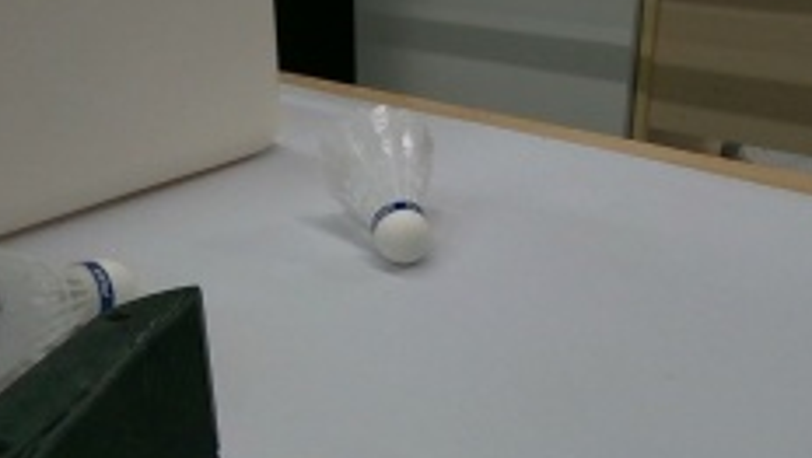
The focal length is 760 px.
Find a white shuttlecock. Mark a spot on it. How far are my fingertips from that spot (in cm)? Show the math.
Where the fingertips would meet: at (534, 316), depth ≈ 11.2 cm
White shuttlecock: at (376, 152), depth ≈ 36.8 cm
Ahead = object depth − fingertip depth = 36.8 − 11.2 = 25.6 cm
Right of the fingertips ≈ -5.6 cm
Down from the fingertips ≈ -6.4 cm
Total distance = √(ahead² + right² + down²) = √(25.6² + (-5.6)² + (-6.4)²) = 27.0 cm
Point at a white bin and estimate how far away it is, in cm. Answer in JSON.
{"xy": [5, 57], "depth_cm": 34.7}
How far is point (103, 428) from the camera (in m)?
0.072
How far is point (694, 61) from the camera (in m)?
1.478
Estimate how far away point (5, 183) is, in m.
0.366
